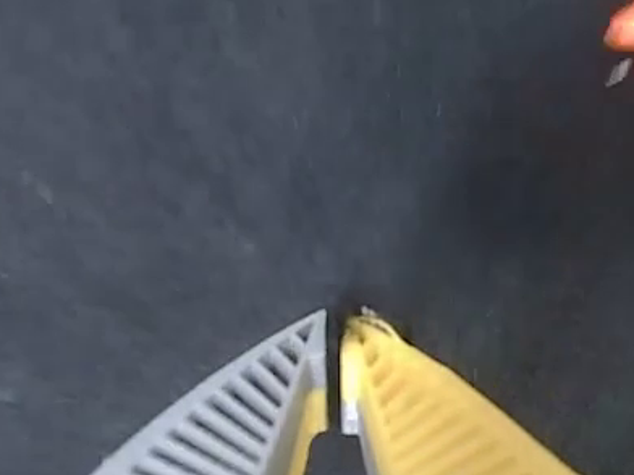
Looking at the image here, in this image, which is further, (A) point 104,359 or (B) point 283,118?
(A) point 104,359

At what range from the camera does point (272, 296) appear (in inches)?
6.45

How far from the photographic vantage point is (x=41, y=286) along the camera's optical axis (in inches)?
6.53

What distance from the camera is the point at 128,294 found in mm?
166

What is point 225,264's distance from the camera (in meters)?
0.16

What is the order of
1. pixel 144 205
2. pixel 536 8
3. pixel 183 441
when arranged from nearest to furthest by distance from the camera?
pixel 183 441, pixel 536 8, pixel 144 205

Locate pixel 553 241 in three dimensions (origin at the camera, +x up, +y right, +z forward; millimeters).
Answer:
(-1, 51, 155)

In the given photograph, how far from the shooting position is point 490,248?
0.16m

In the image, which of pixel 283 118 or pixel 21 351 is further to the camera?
pixel 21 351

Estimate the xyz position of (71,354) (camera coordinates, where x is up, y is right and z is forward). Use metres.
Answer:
(-0.027, -0.055, 0.173)

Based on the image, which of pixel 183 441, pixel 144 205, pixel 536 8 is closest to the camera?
pixel 183 441

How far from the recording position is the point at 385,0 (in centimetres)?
13.7

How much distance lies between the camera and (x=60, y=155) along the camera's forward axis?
6.04 inches

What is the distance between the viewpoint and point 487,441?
3.72 inches

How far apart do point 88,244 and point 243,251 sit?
3.3 centimetres

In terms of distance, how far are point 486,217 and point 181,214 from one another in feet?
0.21

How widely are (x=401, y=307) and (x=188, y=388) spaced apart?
54 mm

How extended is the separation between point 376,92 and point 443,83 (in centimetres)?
1.4

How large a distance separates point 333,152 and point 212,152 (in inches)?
0.97

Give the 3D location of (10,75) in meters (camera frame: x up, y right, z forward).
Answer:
(0.031, -0.059, 0.147)

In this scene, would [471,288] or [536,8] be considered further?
[471,288]

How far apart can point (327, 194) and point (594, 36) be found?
0.201 ft

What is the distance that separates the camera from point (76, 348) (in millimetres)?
172
